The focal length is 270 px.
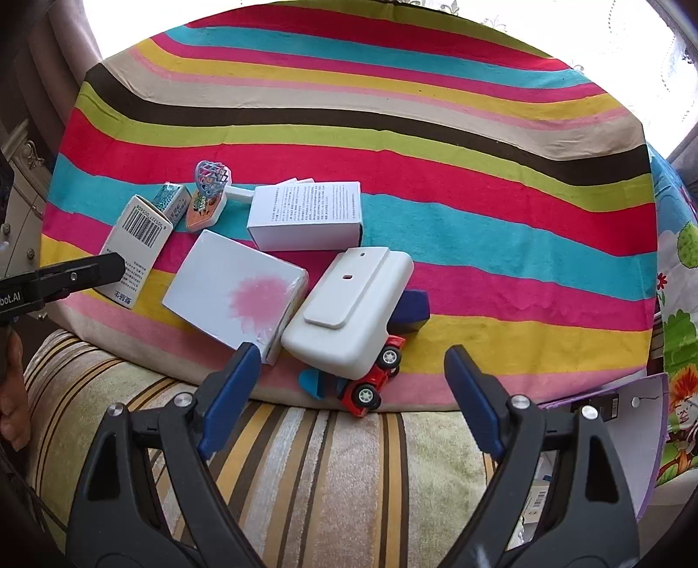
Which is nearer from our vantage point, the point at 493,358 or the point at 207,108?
the point at 493,358

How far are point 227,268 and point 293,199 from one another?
70mm

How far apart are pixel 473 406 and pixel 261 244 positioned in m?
0.182

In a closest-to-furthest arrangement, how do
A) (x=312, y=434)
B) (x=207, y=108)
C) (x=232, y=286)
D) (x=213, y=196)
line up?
(x=312, y=434) < (x=232, y=286) < (x=213, y=196) < (x=207, y=108)

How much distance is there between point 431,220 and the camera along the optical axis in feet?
0.765

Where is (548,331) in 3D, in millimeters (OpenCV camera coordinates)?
(172, 53, 188)

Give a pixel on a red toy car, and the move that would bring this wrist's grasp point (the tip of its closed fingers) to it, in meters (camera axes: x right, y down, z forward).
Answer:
[371, 384], offset (0.009, 0.026, 0.012)

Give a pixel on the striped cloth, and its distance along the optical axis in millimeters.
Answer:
[480, 219], 238 millimeters

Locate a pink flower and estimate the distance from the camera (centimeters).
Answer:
(263,300), 15.9 centimeters

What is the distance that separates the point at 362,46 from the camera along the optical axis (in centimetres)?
37.8

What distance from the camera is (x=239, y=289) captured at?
0.528ft

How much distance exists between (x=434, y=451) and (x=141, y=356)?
0.764 feet

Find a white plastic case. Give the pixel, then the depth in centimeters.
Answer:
(349, 308), 14.7 centimeters

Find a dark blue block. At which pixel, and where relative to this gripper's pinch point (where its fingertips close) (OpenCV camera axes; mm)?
(411, 310), offset (36, -12, 38)

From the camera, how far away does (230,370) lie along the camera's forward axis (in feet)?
0.286

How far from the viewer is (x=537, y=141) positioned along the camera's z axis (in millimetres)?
314

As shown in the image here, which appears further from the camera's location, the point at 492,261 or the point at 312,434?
the point at 492,261

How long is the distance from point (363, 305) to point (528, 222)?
0.718 ft

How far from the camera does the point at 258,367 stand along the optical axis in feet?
0.345

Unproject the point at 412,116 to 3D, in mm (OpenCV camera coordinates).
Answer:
(79, -208, 314)

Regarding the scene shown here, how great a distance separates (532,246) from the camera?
0.228m

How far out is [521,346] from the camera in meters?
0.182

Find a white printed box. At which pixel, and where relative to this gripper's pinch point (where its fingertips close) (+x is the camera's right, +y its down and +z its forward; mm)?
[308,213], offset (-33, -78, 58)
